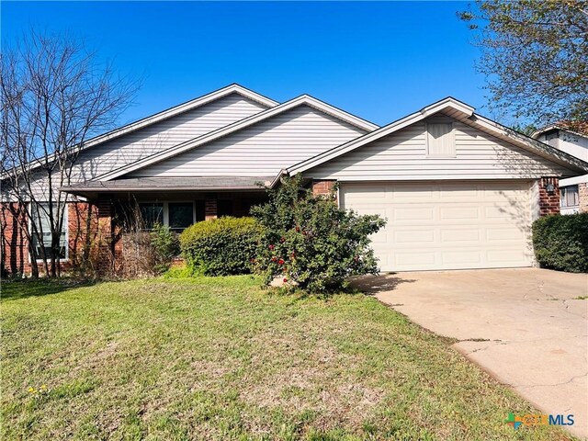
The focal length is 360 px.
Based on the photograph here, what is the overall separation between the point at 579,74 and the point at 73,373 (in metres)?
11.4

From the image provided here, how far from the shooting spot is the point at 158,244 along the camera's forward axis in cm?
1034

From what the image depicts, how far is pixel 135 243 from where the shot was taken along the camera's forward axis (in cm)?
1019

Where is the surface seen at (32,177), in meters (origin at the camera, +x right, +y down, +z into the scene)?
(-8.81, -1.44, 12.02)

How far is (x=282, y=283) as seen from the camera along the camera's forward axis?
7863 mm

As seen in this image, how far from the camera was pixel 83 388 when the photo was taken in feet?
10.8

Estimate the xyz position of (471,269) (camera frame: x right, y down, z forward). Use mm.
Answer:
(4856, 1343, 9742)

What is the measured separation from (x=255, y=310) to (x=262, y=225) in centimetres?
187

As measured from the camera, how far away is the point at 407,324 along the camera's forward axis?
4.86 metres

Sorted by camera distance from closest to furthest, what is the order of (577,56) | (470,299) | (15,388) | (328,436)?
(328,436) < (15,388) < (470,299) < (577,56)

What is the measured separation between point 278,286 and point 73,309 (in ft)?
12.4

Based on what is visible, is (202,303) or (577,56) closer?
(202,303)

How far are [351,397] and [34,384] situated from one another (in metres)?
3.01

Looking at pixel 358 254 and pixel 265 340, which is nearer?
pixel 265 340

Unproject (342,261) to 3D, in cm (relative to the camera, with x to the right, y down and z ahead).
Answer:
(89, 75, 655)

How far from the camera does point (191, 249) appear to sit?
31.4 feet

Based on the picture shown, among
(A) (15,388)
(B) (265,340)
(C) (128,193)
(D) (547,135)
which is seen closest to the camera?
(A) (15,388)

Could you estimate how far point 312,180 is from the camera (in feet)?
30.7

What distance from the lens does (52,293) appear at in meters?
7.96

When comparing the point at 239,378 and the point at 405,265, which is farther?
the point at 405,265

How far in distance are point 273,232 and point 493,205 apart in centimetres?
672

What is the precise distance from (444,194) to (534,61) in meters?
3.98

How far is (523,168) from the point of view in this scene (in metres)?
9.71
